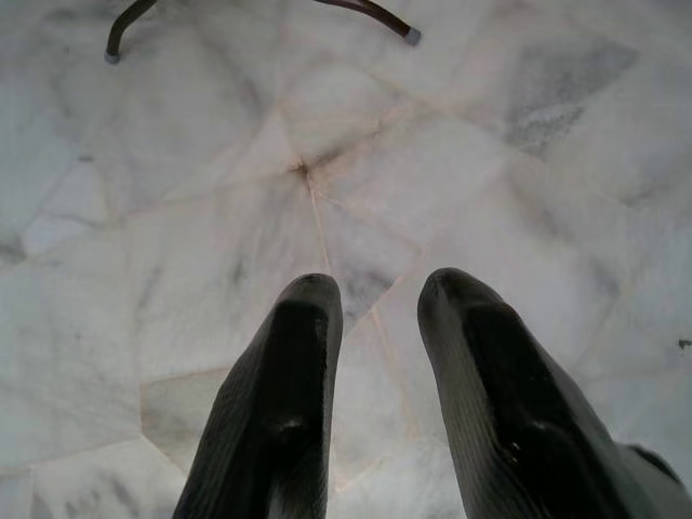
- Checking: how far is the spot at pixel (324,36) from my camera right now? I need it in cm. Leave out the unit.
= 86.9
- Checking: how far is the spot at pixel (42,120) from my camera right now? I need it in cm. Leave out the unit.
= 93.7
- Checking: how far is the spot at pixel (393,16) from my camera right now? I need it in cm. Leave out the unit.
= 79.8
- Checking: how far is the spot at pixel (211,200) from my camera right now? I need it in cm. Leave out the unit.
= 83.7
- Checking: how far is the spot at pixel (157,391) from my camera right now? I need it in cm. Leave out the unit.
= 78.1
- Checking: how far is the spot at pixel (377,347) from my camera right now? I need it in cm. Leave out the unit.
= 71.9
